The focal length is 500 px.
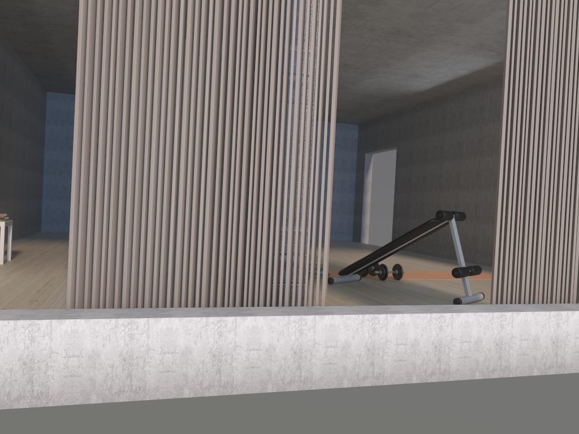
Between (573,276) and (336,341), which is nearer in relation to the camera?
(336,341)

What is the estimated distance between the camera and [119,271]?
2.05m

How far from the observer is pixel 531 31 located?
2.63 m

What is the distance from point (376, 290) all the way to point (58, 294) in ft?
8.63

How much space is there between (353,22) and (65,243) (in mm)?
5304

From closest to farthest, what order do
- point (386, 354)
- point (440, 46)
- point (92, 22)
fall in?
point (92, 22) < point (386, 354) < point (440, 46)

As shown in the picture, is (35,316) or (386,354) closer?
(35,316)

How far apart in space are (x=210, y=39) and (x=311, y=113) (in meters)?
0.54

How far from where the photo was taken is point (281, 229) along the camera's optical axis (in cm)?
278

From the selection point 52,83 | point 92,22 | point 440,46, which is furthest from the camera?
point 52,83

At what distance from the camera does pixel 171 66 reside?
208 cm

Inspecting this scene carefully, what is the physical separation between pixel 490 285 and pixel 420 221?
3945mm

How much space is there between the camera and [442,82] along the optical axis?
7.76 meters

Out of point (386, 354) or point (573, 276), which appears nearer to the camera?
point (386, 354)

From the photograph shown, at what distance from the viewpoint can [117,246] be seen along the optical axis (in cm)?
204

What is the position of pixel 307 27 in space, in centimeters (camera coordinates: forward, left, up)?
(225, -8, 85)

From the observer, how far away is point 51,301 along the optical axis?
11.0ft

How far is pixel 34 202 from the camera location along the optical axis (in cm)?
914

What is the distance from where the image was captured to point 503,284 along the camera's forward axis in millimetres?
2622

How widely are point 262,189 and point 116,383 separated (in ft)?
3.19

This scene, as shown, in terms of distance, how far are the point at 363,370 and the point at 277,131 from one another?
3.64 ft

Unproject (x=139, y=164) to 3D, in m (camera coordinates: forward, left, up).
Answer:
(2.05, 0.62, 0.22)

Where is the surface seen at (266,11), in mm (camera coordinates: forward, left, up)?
(2206, 103, 907)
